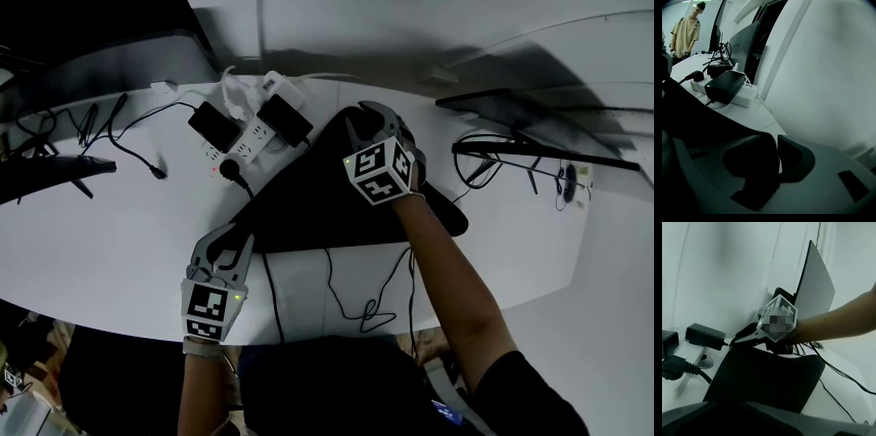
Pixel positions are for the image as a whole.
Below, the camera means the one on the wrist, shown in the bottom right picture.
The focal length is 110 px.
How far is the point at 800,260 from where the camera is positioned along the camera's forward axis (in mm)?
841

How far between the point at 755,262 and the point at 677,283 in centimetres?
36.2

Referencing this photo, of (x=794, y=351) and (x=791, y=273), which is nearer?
(x=794, y=351)

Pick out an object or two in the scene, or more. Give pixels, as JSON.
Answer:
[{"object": "mat", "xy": [770, 377]}]

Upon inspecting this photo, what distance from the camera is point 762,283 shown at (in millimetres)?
589

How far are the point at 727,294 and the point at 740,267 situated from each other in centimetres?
13.1

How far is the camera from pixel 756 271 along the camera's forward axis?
0.532 m

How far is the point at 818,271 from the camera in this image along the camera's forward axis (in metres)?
0.536

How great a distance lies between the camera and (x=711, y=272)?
0.356 metres

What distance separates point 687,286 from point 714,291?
0.354ft

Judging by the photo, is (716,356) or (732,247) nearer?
(716,356)

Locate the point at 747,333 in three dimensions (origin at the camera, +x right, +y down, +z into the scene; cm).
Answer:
(-7.0, 1.3, 38.2)

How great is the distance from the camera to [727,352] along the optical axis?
306 mm

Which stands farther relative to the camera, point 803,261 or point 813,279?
point 803,261

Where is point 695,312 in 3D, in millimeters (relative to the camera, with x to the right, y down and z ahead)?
(-257, -71, 349)

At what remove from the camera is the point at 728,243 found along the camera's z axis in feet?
1.210

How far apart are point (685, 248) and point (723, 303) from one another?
243 mm

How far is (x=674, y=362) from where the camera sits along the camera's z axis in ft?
0.368
